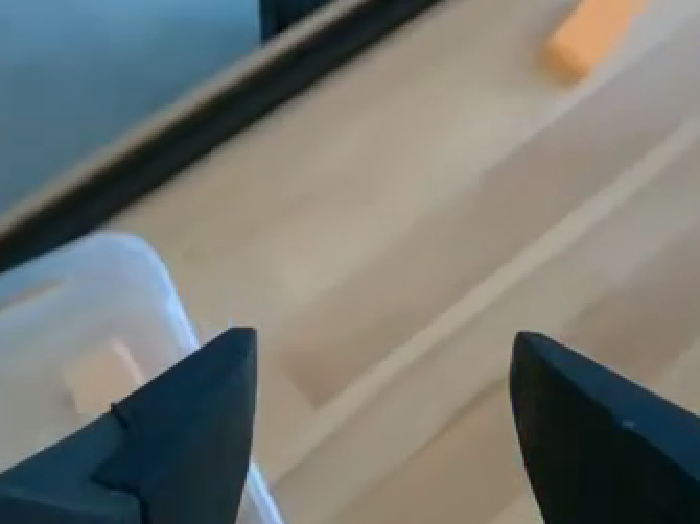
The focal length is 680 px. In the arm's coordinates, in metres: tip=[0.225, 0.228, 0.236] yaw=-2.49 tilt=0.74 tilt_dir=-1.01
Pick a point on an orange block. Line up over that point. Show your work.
Orange block: pixel (592, 32)
Where the gripper would land: (300, 468)
Error right in the image ~ 0.178 m
Error up in the image ~ 0.254 m
Image right, in the arm's axes = (cos(yaw), sin(yaw)) = (cos(-2.49), sin(-2.49)) = (-0.795, -0.606)
Image up, in the arm's axes = (-sin(yaw), cos(yaw)) = (0.606, -0.795)
Move = error right * image right + error up * image up = 0.178 * (-0.795, -0.606) + 0.254 * (0.606, -0.795) = (0.012, -0.310) m
Target = tip + move = (0.225, 0.228) + (0.012, -0.310) = (0.237, -0.082) m
Distance to move = sqrt(0.012**2 + (-0.310)**2) = 0.310 m
Lined up already (within 0.02 m)? 0.310 >= 0.02, so no
